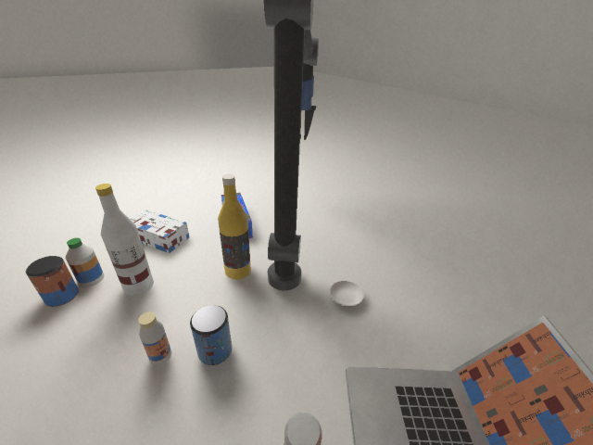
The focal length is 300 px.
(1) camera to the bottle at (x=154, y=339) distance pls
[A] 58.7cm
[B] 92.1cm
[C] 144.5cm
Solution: A
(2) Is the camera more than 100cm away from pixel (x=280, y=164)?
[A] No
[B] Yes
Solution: A
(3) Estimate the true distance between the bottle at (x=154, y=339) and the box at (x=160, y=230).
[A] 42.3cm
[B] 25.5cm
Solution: A
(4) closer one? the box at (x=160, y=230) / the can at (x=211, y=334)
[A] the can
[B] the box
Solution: A
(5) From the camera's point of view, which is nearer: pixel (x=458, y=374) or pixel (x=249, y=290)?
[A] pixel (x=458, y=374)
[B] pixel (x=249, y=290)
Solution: A
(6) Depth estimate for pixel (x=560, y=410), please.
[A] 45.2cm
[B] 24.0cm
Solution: A
